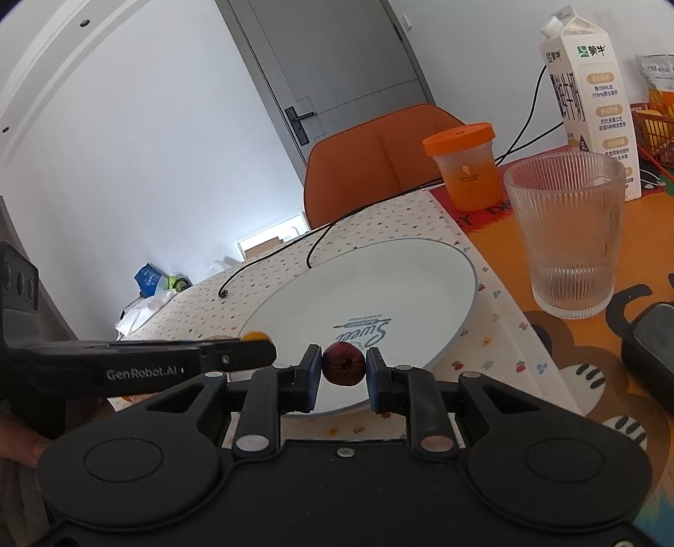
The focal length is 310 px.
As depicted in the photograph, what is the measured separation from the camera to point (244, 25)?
1287 mm

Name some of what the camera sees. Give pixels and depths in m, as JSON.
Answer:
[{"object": "small dark red fruit", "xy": [343, 363], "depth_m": 0.122}]

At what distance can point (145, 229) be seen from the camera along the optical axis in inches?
72.12

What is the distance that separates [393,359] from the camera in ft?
0.708

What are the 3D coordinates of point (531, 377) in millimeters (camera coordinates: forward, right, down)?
(155, 109, 58)

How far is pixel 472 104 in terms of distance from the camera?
1127 millimetres

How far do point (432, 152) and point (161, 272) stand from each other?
2.139 m

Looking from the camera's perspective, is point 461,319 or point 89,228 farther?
point 89,228

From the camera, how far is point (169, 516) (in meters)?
0.032

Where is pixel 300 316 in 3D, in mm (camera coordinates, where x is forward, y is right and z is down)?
(303, -45, 38)

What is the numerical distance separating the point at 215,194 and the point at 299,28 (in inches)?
44.05

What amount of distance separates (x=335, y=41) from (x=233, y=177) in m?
0.997

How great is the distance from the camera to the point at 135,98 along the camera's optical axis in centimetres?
143.4

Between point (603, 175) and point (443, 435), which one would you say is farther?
point (603, 175)

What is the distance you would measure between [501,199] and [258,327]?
1.160ft

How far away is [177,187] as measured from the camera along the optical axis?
1729mm

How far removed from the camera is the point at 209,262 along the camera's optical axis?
1.956 metres

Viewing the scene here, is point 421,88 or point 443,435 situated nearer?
point 443,435
